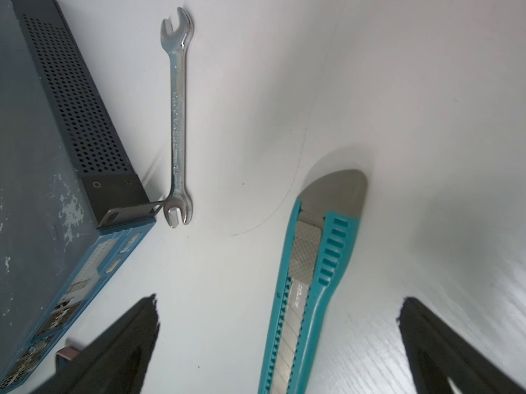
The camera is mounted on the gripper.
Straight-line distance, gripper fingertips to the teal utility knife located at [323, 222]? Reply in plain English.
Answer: Something like 44 millimetres.
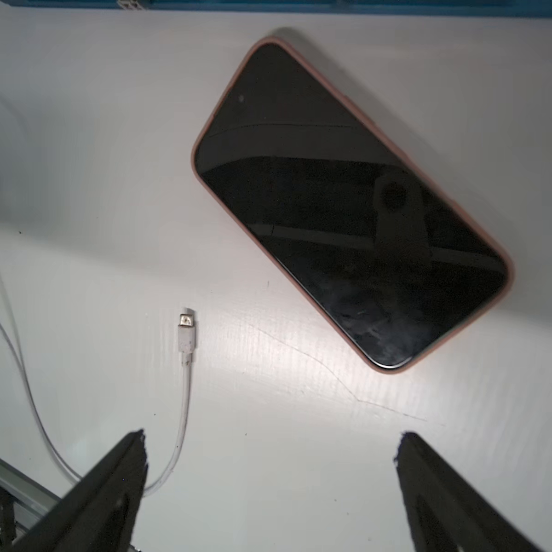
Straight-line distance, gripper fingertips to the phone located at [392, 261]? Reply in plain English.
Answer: Something like 90 millimetres.
